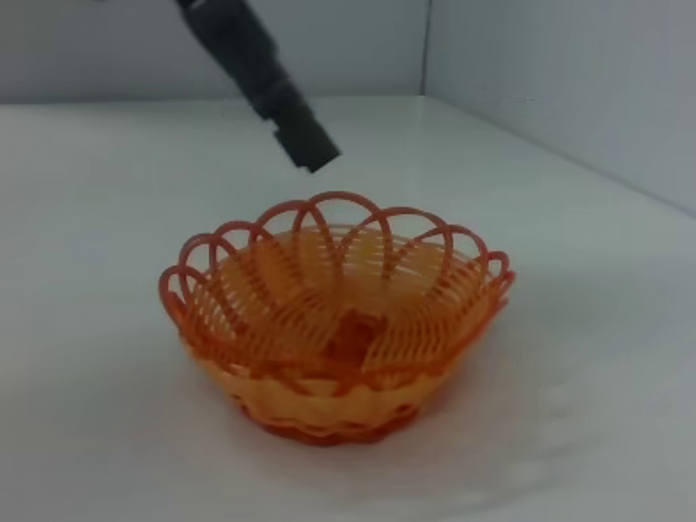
<question>Is the surface at [445, 452] at less than 10 inches from the camera? (yes/no)</question>
<answer>no</answer>
<question>Tell me by how much the surface at [521, 66] is farther from the camera than the surface at [110, 372].</question>
<answer>15.8 inches</answer>
<question>So how far away from us is the surface at [595, 391] in this picture?</question>
<answer>17.4 inches</answer>
<question>Give me the difference in range between the surface at [123, 195] and the surface at [340, 402], the first being farther.</question>
<answer>10.6 inches</answer>
<question>How far do you reckon the surface at [123, 195] is from the surface at [521, 66]?</question>
<answer>13.7 inches</answer>
<question>Using depth, how far is the surface at [340, 402] from the surface at [595, 391]?</question>
<answer>5.1 inches</answer>
<question>need distance the surface at [434, 285] to the surface at [445, 452]</question>
<answer>3.6 inches</answer>
<question>How far from the camera would you say the surface at [434, 285] is?</question>
<answer>18.1 inches</answer>
